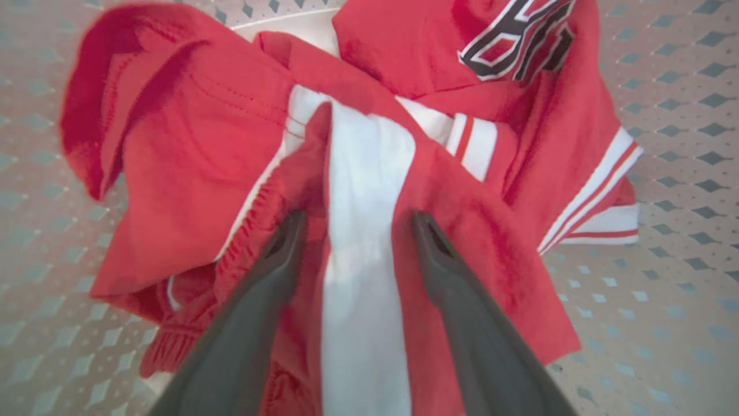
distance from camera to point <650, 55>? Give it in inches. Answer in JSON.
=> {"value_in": 4.7}
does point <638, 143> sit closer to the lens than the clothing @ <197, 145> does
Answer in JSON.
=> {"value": false}
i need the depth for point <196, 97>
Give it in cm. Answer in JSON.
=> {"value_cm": 11.1}
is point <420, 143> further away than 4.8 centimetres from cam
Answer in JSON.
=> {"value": true}
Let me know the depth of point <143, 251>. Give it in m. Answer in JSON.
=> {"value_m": 0.104}
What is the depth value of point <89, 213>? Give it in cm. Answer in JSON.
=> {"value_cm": 11.7}
